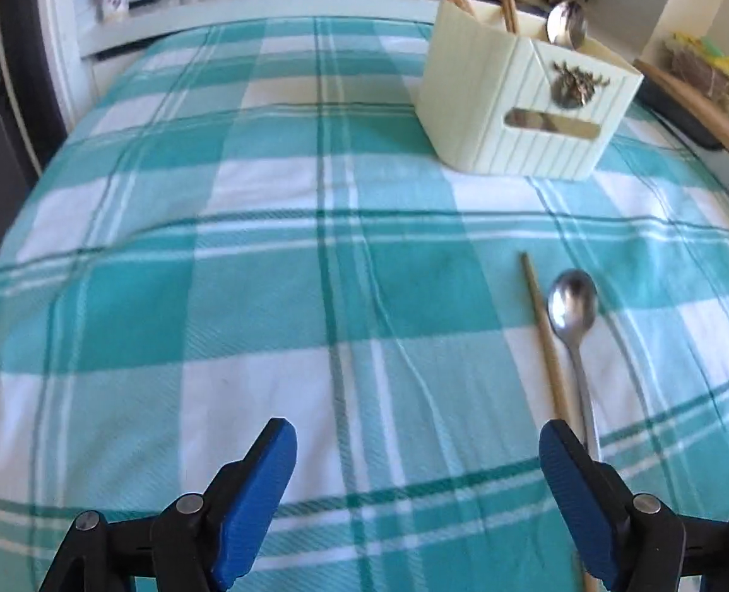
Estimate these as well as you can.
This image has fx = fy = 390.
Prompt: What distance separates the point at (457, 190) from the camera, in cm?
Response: I'd estimate 28.1 centimetres.

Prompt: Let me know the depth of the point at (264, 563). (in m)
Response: It's about 0.131 metres away.

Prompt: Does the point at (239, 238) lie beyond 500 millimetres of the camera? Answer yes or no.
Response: No.

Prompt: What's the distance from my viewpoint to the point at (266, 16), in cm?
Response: Roughly 52.4 centimetres.

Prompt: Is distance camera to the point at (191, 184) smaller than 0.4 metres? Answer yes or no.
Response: Yes.

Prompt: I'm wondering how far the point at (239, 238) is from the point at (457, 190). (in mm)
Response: Around 161 millimetres, point to point.

